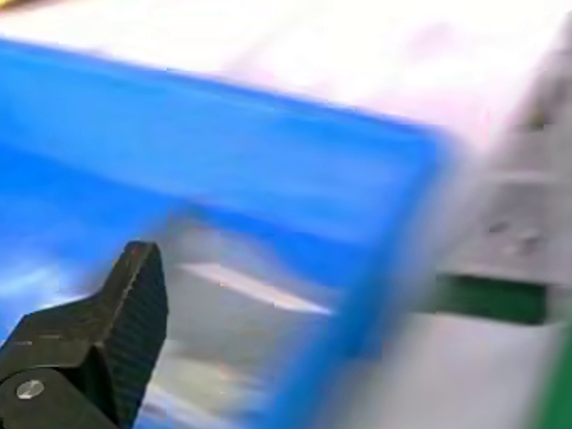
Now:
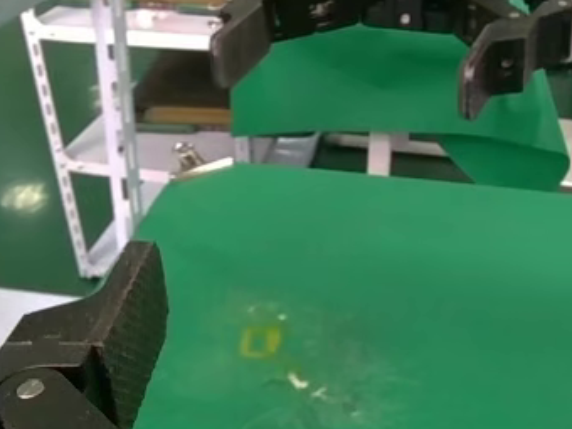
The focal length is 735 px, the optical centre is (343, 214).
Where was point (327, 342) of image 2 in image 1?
out of view
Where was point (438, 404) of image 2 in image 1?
out of view
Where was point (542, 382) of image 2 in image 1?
out of view
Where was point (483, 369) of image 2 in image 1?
out of view
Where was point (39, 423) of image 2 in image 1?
on the gripper
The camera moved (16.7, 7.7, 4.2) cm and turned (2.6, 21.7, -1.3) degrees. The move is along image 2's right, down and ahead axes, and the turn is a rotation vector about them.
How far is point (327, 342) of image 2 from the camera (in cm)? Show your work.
Same point in image 1: out of view, so can't triangulate
Depth: about 58.2 cm
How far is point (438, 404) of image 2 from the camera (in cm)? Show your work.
Same point in image 1: out of view, so can't triangulate
Depth: about 53.2 cm
